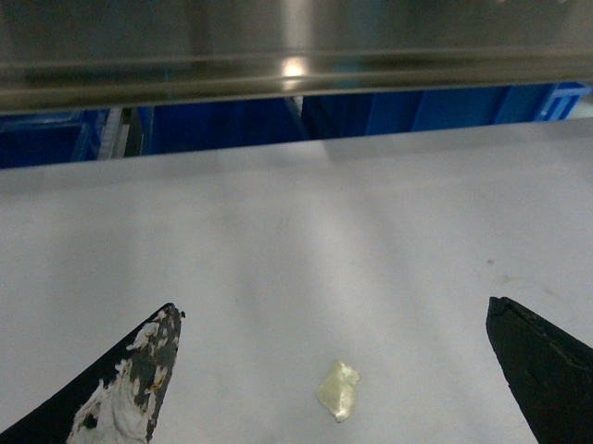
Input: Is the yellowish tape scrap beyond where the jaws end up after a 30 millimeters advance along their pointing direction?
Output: Yes.
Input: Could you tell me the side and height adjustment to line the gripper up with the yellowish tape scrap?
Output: 14 millimeters right, 142 millimeters down.
